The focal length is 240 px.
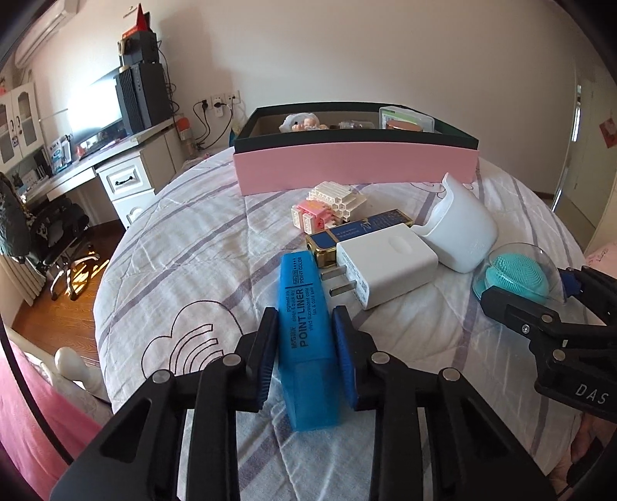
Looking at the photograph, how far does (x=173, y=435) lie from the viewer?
0.157ft

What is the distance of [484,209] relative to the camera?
4.64 inches

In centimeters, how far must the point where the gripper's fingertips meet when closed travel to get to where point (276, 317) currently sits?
2.4

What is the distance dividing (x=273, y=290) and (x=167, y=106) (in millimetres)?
1419

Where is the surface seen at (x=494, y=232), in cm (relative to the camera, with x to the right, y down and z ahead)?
(12.1, -1.3, 11.4)

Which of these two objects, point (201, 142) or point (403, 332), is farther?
point (201, 142)

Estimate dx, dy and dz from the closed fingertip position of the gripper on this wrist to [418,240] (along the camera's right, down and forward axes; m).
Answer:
(0.070, -0.043, 0.001)

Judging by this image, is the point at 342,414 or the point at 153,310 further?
the point at 153,310

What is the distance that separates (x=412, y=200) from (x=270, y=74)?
1.312 metres

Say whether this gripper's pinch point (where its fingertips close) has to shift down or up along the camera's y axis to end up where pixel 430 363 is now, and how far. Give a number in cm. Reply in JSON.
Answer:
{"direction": "down", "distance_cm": 1.9}

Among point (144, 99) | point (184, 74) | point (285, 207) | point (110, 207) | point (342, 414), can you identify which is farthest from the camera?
point (110, 207)

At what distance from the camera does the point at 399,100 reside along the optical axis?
1.179 m

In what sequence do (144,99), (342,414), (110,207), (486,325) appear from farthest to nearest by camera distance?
1. (110,207)
2. (144,99)
3. (486,325)
4. (342,414)

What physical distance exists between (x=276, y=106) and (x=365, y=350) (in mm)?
423

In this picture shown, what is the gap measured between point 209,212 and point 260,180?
6.0 cm

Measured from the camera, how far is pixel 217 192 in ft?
0.778

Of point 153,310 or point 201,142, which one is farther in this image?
point 201,142

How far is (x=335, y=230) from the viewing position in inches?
6.11

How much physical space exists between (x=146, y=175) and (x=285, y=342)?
108.2cm

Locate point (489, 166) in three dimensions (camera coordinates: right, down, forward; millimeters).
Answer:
(308, -143, 281)

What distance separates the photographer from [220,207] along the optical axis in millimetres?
213

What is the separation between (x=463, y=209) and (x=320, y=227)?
98mm

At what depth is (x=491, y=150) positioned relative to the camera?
1.370 m

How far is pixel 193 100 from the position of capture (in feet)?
3.556

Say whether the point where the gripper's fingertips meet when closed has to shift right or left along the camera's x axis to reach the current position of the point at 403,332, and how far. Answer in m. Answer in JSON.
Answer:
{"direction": "right", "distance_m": 0.052}

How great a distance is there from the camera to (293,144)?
0.676 feet

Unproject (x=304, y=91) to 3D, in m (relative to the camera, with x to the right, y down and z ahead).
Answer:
(0.009, -0.932, 1.139)
